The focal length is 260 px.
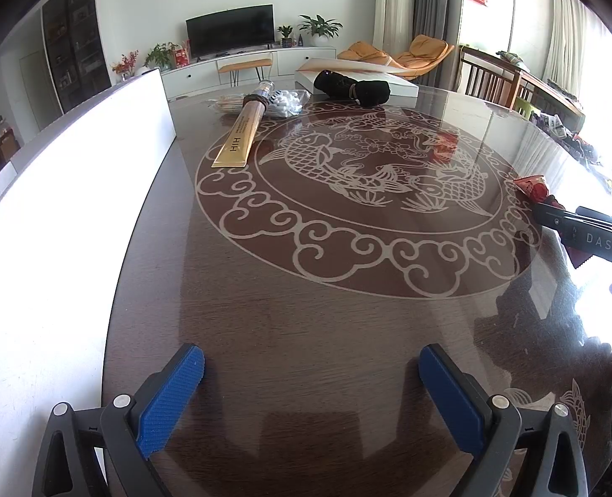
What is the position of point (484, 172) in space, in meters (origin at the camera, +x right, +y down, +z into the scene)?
(0.193, -0.088, 0.225)

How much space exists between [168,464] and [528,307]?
22.5cm

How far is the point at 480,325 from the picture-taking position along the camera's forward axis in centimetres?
11.6

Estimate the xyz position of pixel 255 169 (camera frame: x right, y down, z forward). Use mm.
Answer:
(-43, -68, 214)

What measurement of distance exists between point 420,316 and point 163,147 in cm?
29.5

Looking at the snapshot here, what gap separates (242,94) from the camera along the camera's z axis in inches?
11.79

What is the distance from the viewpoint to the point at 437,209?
0.586 feet

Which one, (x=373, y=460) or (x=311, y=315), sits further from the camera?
(x=311, y=315)

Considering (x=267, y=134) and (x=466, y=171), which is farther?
(x=267, y=134)

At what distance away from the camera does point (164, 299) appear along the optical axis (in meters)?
0.132

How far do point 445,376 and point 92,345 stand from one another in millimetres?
172

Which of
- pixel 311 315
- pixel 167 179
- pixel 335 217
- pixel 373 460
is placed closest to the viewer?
pixel 373 460

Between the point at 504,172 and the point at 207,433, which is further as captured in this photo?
the point at 504,172

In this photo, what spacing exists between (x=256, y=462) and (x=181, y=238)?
143 millimetres

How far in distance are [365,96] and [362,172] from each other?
19.4 cm

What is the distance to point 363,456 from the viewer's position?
3.14 inches

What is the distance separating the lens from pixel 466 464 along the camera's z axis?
0.069 metres

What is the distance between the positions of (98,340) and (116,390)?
0.101 ft

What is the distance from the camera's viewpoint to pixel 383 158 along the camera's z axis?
0.226 metres

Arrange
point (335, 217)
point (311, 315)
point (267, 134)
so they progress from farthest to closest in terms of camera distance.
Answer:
point (267, 134), point (335, 217), point (311, 315)

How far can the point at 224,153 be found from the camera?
223 millimetres

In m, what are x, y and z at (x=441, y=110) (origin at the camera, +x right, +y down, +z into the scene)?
(0.232, -0.247, 0.361)

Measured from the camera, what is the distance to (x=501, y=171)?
233 mm
